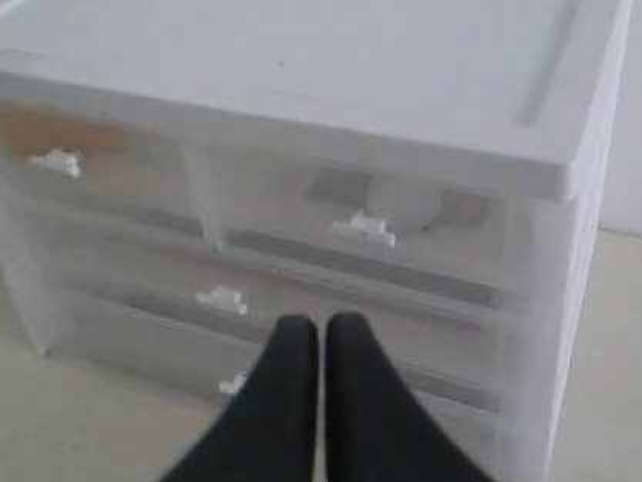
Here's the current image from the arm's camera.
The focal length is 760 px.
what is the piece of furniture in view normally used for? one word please storage
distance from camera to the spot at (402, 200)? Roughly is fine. 35 centimeters.
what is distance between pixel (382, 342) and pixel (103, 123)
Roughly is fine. 19 centimeters.
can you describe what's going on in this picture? a small white drawer unit with a flat top sits on a plain, light surface. it has two drawers side by side at the top and wider ones below, each with a little white handle. two dark gripper fingers point up from the bottom of the view in front of it.
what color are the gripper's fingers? the gripper's fingers are black.
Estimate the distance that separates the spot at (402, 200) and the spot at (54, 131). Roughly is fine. 20 centimeters.
